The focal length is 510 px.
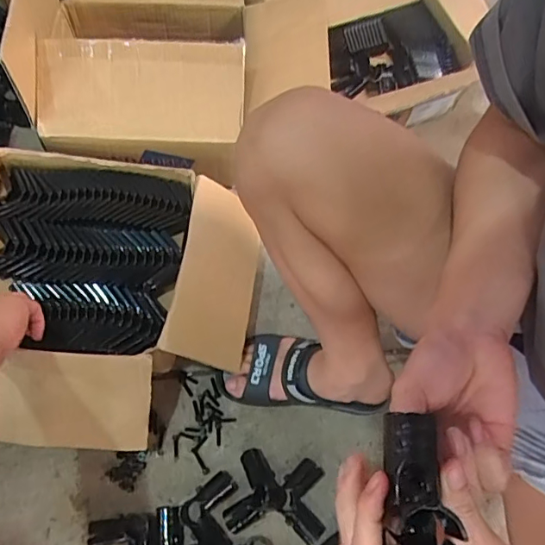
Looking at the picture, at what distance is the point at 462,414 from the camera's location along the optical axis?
36.6cm

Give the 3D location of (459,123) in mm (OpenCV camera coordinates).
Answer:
(353, -282, 987)

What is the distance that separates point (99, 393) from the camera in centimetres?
65.0

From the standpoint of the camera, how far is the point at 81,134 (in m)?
0.744

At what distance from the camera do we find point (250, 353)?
0.752 m

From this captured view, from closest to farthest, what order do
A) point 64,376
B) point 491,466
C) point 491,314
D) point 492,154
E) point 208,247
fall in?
point 491,466 < point 491,314 < point 492,154 < point 64,376 < point 208,247

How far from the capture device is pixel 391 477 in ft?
0.975

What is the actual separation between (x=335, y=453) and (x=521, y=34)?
0.586 metres

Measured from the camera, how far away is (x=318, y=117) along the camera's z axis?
43.0 centimetres

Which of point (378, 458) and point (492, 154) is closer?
point (492, 154)

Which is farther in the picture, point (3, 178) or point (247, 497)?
point (3, 178)

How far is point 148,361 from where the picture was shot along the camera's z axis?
0.647 metres

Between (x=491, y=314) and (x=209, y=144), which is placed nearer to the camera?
(x=491, y=314)

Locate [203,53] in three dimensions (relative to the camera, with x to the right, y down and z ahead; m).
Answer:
(-0.100, -0.316, 0.738)

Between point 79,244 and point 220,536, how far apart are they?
449 mm

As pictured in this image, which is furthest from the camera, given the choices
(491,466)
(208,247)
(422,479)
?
(208,247)

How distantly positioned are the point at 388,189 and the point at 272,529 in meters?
0.494

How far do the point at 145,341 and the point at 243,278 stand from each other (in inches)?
6.71

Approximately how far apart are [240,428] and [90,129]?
0.490 m

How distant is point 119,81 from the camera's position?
0.734 m

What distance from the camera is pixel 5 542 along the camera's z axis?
671mm

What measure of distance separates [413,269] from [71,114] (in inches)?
21.13

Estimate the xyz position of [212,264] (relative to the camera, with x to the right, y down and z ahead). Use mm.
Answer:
(-86, -11, 721)
